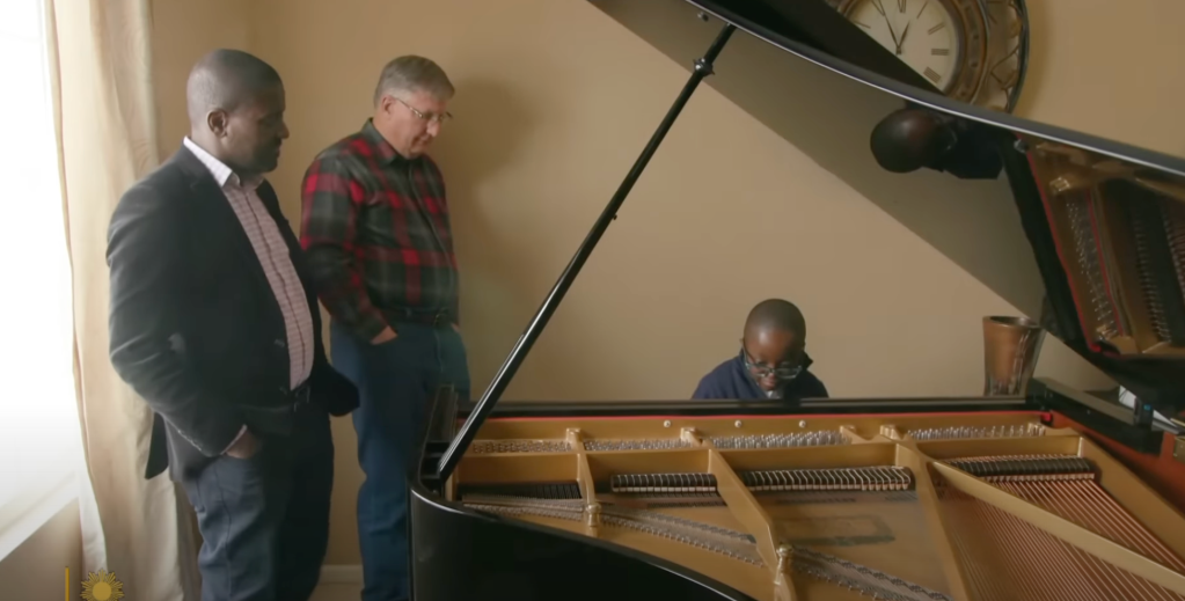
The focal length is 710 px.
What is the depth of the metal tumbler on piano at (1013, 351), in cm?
199.9
